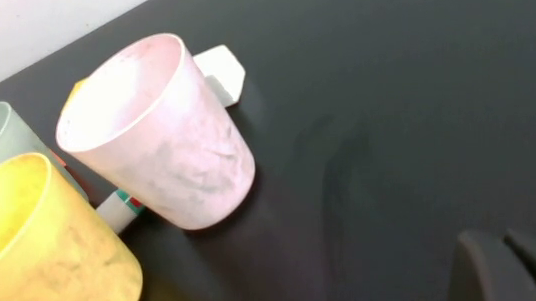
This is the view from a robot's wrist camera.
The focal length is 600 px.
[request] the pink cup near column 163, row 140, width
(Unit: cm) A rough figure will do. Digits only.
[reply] 6
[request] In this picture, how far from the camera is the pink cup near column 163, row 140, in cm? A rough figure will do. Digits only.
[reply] 23
